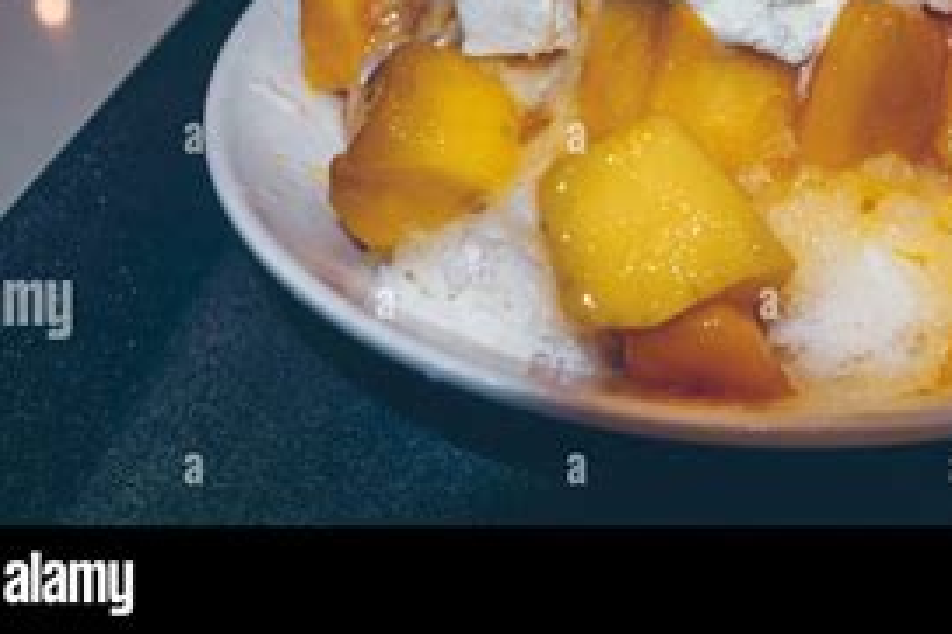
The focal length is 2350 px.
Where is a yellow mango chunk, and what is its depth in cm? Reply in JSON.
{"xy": [652, 229], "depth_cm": 39.6}
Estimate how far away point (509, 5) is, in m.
0.43
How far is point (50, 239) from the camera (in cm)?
45.3
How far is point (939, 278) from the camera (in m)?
0.41
